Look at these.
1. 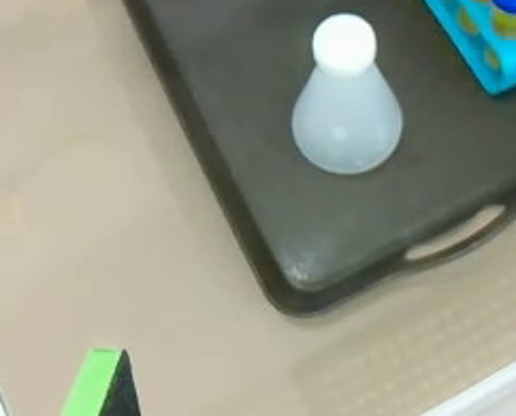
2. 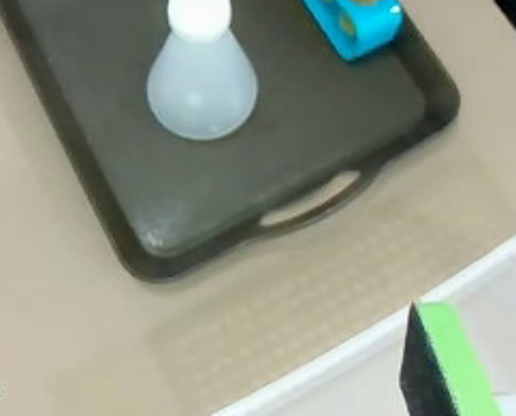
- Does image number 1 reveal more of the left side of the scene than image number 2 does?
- yes
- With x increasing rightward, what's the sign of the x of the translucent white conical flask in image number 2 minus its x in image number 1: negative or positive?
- negative
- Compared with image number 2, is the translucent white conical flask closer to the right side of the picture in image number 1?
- yes
